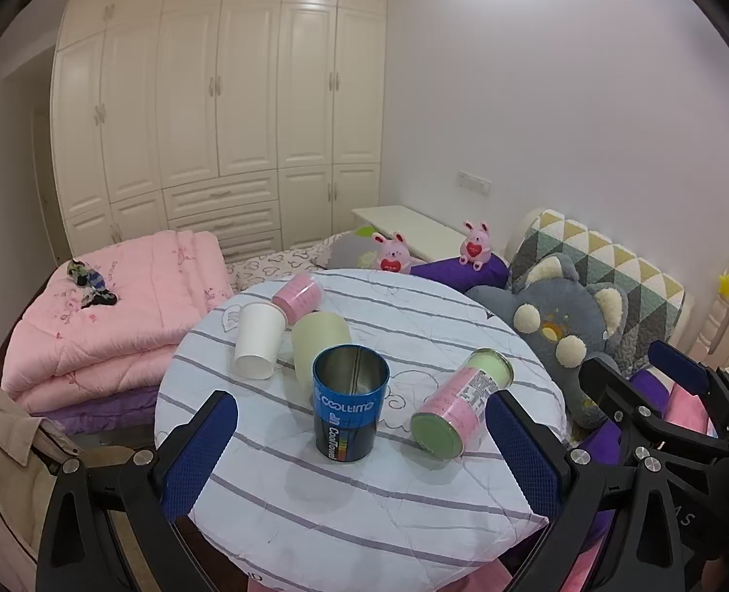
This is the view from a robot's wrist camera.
**Question:** Give the 3D distance separating the blue metal cup located at (350, 407) and the point at (339, 230). Use inches.
**Answer:** 84.7 inches.

**Question:** Give the 3D distance separating the point at (265, 400) and the point at (111, 411). Use inches.
**Answer:** 30.6 inches.

**Question:** Give the 3D distance separating the point at (112, 343) and the point at (219, 117). Use inches.
**Answer:** 59.9 inches.

**Question:** Give the 3D distance separating the point at (148, 204) and the point at (280, 340). Use inches.
**Answer:** 71.2 inches.

